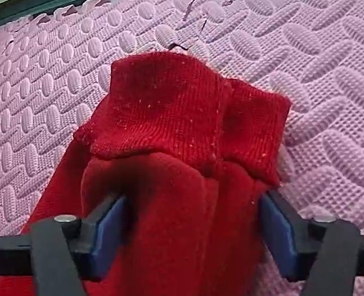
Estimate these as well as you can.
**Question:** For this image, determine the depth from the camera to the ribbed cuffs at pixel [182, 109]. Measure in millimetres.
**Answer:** It's 139 millimetres away.

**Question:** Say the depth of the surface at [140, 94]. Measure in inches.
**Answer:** Around 5.7 inches.

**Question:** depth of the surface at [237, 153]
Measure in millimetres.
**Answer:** Estimated at 152 millimetres.

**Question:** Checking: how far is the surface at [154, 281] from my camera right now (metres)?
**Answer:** Close to 0.121 metres.

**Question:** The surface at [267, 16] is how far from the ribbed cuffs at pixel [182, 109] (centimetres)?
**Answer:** Close to 13.7 centimetres.

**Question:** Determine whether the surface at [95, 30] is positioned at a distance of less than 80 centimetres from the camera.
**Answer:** Yes

